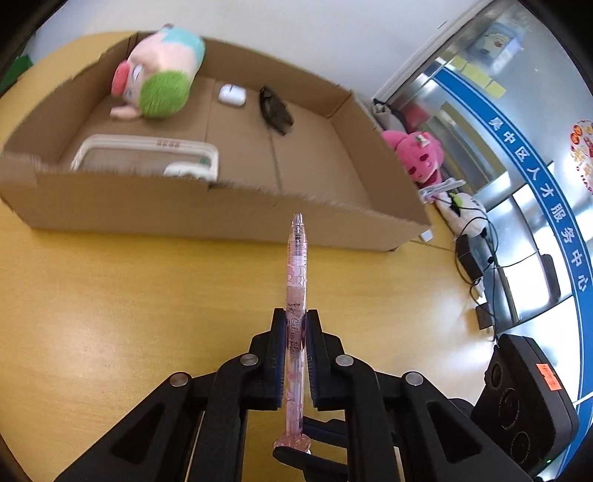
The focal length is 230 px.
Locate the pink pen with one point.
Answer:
(297, 282)

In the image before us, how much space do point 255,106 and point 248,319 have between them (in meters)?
0.337

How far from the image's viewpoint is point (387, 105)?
0.758 meters

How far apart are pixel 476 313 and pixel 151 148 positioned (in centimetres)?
74.1

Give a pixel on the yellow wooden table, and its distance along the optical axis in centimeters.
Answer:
(111, 297), 12.5 centimeters

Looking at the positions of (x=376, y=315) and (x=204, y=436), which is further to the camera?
(x=376, y=315)

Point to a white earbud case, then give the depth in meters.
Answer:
(232,95), 0.277 meters

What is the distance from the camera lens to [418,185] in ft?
1.864

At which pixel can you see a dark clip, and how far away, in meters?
[276,111], 0.294 meters

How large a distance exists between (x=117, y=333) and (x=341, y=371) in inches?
5.77

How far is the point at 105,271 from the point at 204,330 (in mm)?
90

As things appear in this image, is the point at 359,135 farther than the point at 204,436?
Yes

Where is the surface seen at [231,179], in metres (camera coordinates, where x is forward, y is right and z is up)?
(0.223, -0.064, 0.080)

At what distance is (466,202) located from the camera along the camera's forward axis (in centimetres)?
52.5

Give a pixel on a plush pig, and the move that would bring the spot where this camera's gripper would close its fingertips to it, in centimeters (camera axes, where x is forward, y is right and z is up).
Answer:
(159,85), offset (2.3, -13.5, 20.8)

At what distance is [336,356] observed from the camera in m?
0.085

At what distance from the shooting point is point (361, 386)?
0.210 feet

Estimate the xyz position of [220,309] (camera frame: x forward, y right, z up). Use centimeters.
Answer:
(16.6, -5.6, -4.1)

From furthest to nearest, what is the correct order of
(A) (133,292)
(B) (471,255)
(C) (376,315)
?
1. (B) (471,255)
2. (C) (376,315)
3. (A) (133,292)

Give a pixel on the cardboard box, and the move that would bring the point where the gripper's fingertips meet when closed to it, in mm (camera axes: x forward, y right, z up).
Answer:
(208, 208), offset (5, -53, 65)

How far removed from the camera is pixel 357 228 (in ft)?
0.684

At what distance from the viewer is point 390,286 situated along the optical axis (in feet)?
0.941

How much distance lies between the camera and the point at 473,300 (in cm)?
47.0
